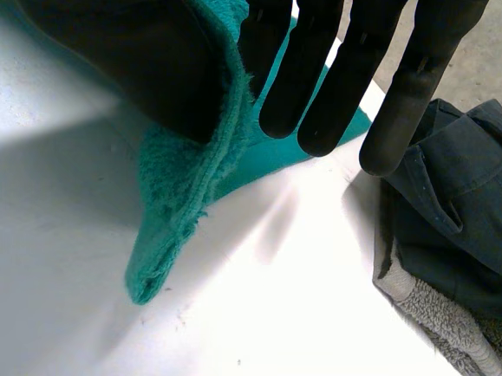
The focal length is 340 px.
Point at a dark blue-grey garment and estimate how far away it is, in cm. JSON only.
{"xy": [474, 228], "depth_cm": 18.7}
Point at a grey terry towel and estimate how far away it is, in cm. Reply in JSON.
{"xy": [480, 346], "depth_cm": 22.0}
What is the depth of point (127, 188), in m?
0.14
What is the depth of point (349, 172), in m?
0.30
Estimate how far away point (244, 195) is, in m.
0.19
